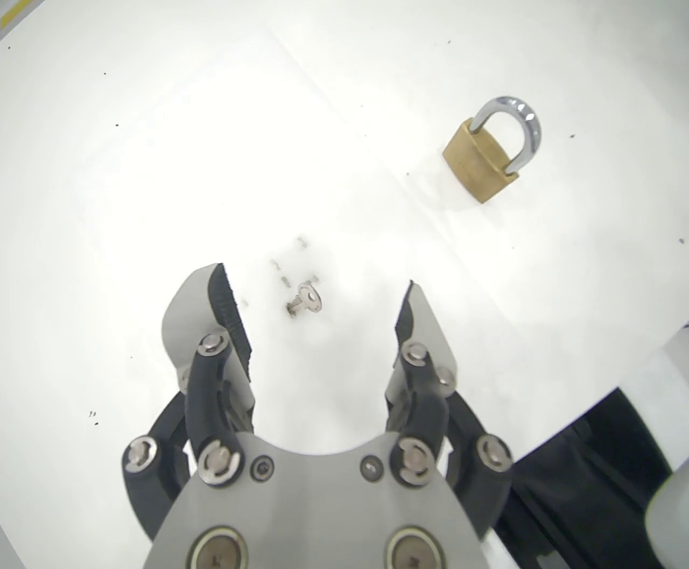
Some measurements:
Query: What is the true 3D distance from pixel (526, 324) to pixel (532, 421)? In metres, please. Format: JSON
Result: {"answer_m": 0.063}
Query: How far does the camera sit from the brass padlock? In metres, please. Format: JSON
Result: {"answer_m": 0.143}
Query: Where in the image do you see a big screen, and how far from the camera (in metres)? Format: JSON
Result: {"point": null, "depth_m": null}
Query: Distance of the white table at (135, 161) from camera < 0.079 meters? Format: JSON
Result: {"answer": false}
